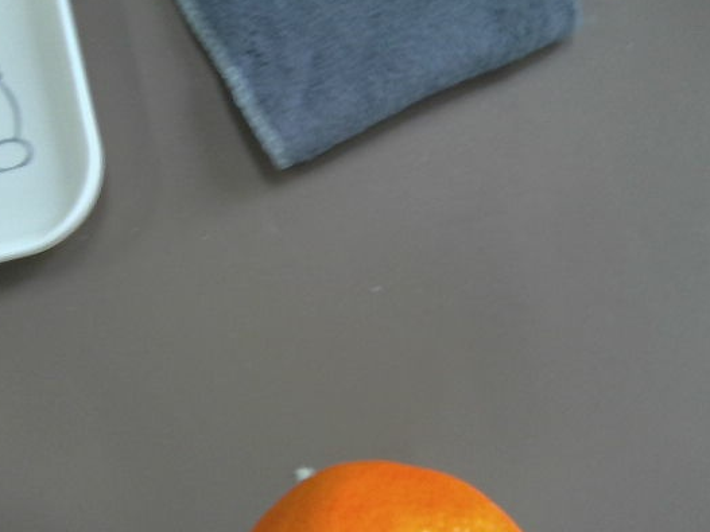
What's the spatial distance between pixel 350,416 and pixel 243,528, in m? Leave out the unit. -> 0.05
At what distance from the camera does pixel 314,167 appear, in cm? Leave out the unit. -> 23
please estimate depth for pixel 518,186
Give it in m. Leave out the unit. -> 0.23
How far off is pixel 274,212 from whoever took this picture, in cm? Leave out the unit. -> 23
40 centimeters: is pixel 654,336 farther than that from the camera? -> No.
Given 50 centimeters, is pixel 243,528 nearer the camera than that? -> Yes.
